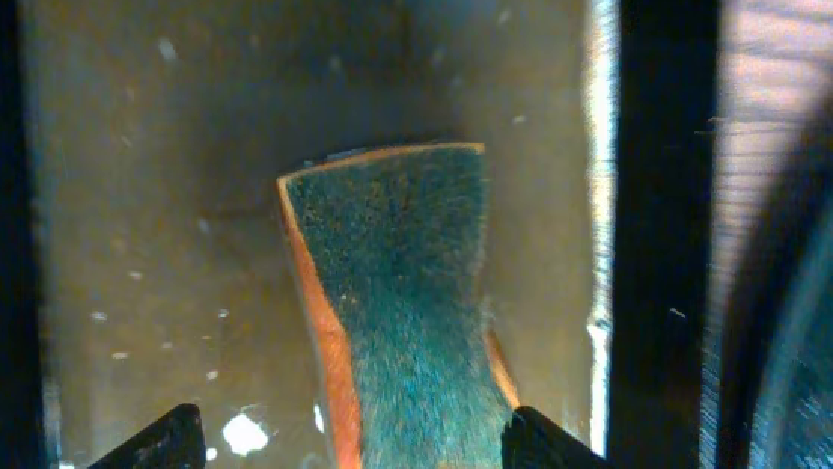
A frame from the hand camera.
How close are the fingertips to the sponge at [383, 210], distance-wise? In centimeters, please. Roughly 5.2 cm.
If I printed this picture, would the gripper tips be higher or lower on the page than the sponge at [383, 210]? Lower.
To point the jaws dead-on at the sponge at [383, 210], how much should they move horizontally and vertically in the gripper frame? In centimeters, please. 0.8 cm to the right, then 3.0 cm up.
